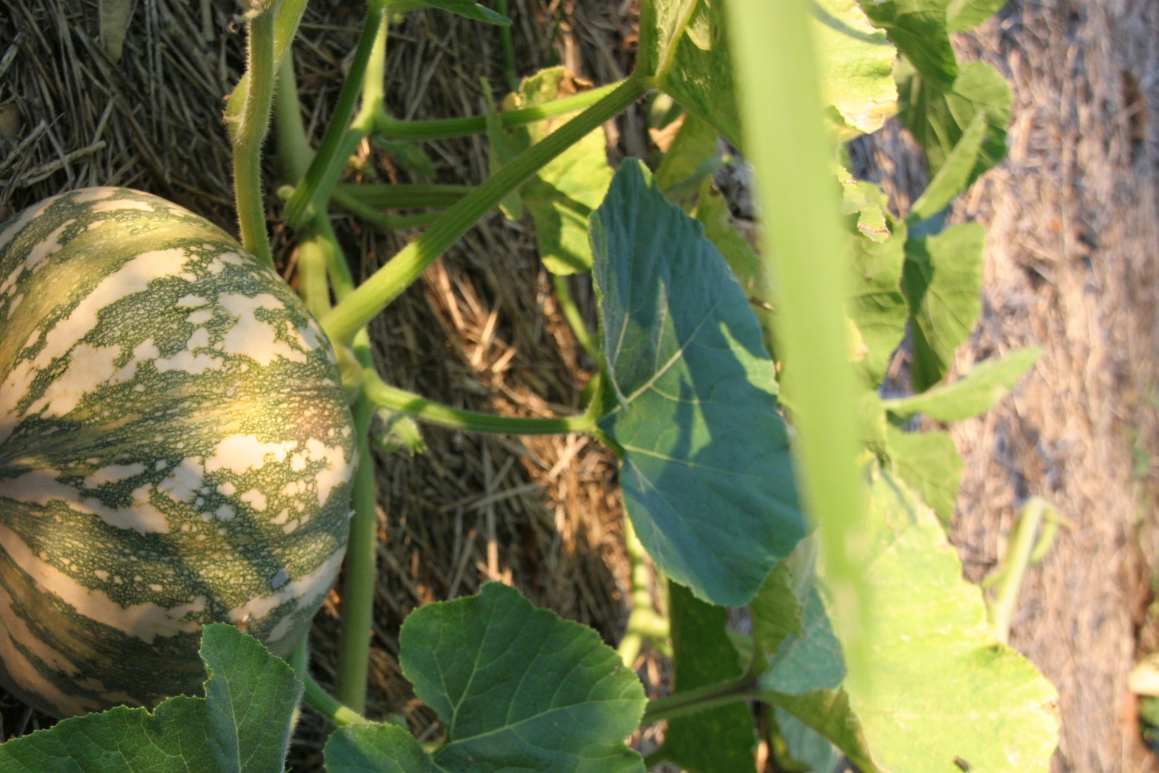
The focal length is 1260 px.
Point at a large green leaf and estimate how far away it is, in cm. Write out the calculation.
Location: (689, 400)
Endpoints: (630, 159), (740, 603)
Size in pixels = sqrt((740 - 630)^2 + (603 - 159)^2) = 457 px
Physical size: about 22.5 cm
Distance from the camera = focal length * physical size / size in pixels = 1260 * 22.5 / 457 = 62.0 cm
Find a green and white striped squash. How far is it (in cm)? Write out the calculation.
Location: (120, 449)
Endpoints: (112, 187), (133, 703)
Size in pixels = sqrt((133 - 112)^2 + (703 - 187)^2) = 516 px
Physical size: about 20.5 cm
Distance from the camera = focal length * physical size / size in pixels = 1260 * 20.5 / 516 = 50.1 cm
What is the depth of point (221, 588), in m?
0.501
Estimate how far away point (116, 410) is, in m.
0.486
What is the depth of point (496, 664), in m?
0.555
